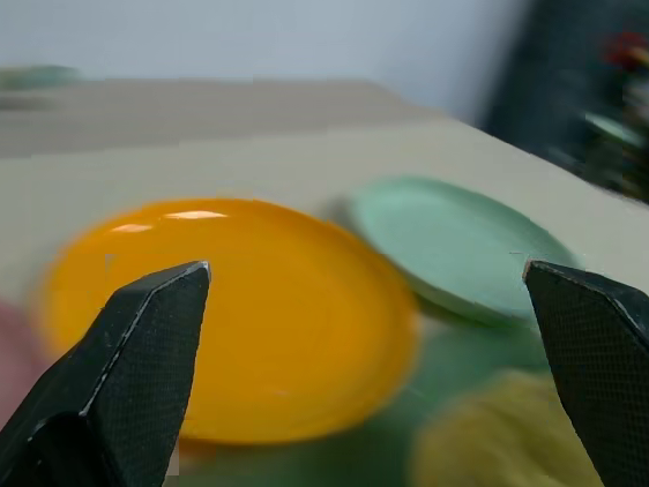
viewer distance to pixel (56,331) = 20.2 centimetres.
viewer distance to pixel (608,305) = 7.3 centimetres.
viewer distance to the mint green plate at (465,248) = 38.6 centimetres.
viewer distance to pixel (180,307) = 8.5 centimetres.
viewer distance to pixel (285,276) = 30.1 centimetres.
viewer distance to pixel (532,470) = 13.3 centimetres.
